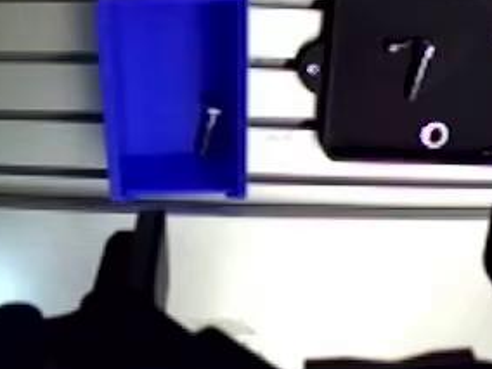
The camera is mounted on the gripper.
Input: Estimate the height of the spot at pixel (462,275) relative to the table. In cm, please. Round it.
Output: 0
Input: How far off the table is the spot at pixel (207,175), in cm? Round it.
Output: 2
